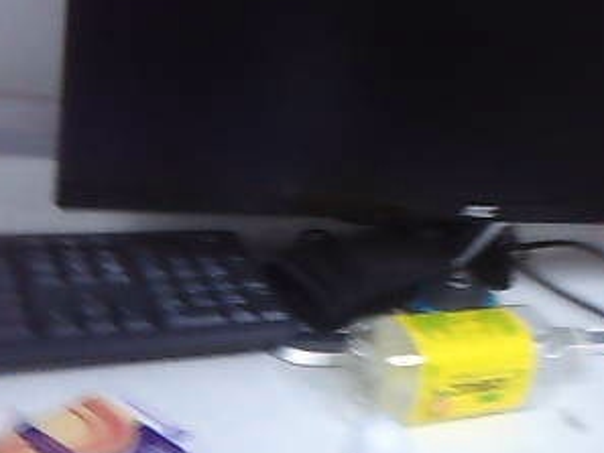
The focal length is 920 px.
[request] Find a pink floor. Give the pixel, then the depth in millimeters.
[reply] I don't see the pink floor anywhere in the frame.
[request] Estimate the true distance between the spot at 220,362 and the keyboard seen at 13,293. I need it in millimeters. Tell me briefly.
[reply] Estimated: 123 mm.
